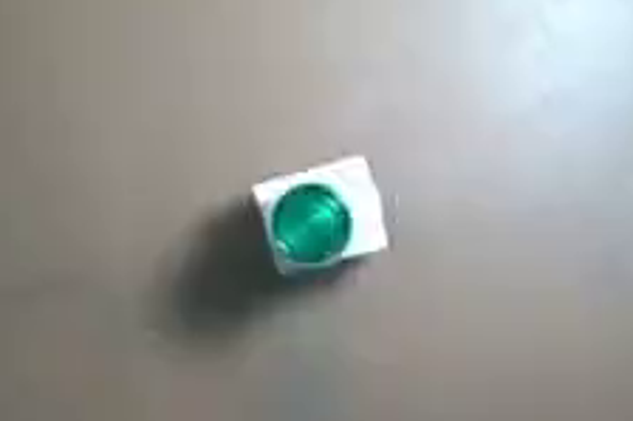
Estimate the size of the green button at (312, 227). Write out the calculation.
True size ≈ 2.3 cm
Opposite edges: (312, 185), (312, 264)
Size in pixels = 264 - 185 = 79 px
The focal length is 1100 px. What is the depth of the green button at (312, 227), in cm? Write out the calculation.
Distance = focal length · true size / size in pixels = 1100 · 2.3 / 79 = 32.0 cm
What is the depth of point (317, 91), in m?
0.387
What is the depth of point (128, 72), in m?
0.386
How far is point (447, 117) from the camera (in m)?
0.389
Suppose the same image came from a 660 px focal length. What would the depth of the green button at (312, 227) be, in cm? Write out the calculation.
Distance = focal length · true size / size in pixels = 660 · 2.3 / 79 = 19.2 cm
